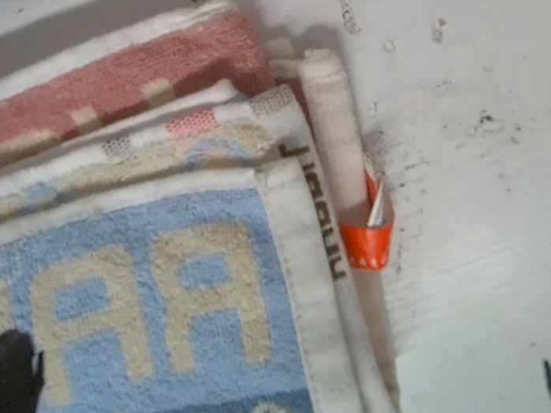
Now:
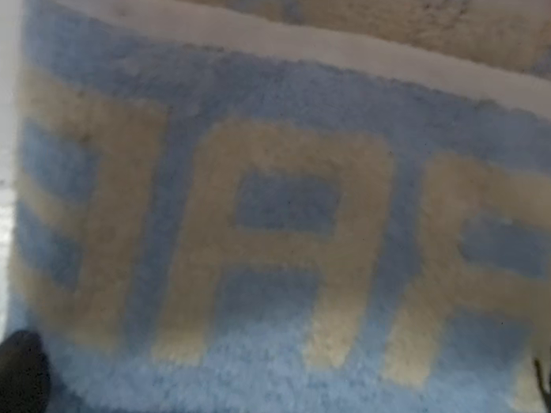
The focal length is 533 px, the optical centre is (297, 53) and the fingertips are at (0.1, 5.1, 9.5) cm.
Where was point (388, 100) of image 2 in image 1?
[114, 222]
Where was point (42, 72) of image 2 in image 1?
out of view
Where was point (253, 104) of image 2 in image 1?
[47, 258]
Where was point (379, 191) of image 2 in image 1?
[127, 272]
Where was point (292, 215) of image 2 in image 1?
[85, 305]
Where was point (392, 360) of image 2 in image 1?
[174, 361]
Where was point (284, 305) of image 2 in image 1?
[104, 353]
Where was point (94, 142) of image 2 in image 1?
out of view
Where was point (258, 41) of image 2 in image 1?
[36, 226]
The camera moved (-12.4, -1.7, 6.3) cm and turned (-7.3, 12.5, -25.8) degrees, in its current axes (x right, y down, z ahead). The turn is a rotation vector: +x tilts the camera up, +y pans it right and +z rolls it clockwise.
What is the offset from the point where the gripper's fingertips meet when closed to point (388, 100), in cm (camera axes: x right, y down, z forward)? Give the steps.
Match in image 1: (114, 222)
Lens distortion: small
With the camera's turn undone = (114, 222) rotated by (7.3, -12.5, 25.8) degrees = (-67, 36)
Shift in x = -67 − 388 = -455 px
Pixels from centre = -67 − 297 = -364 px
Depth = (focal length × move right − pixels from centre × move ahead) / shift = (533 × (-12.4) − (-364) × 6.3) / (-455) = (-6609.2 − (-2293.2)) / (-455) = -4316 / (-455) = 9.5 cm
Right of the camera = (x − centre x) × depth / focal length = (388 − 297) × 9.5 / 533 = 1.6 cm
Down from the camera = (y − centre y) × depth / focal length = (100 − 53) × 9.5 / 533 = 0.8 cm
From the fingertips = (right, down, depth) − fingertips = (1.6, 0.8, 9.5) − (0.1, 5.1, 9.5) = (1.5, -4.3, 0.0) cm
Between the fingers? no
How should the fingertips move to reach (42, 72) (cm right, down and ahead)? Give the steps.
Match in image 1: out of view, so can't triangulate
Estimated depth ≈ 8.4 cm
Right of the camera = (x − centre x) × depth / focal length = (42 − 297) × 8.4 / 533 = -4.0 cm
Down from the camera = (y − centre y) × depth / focal length = (72 − 53) × 8.4 / 533 = 0.3 cm
From the fingertips = (right, down, depth) − fingertips = (-4.0, 0.3, 8.4) − (0.1, 5.1, 9.5) = (-4.1, -4.8, -1.1) cm
Between the fingers? no
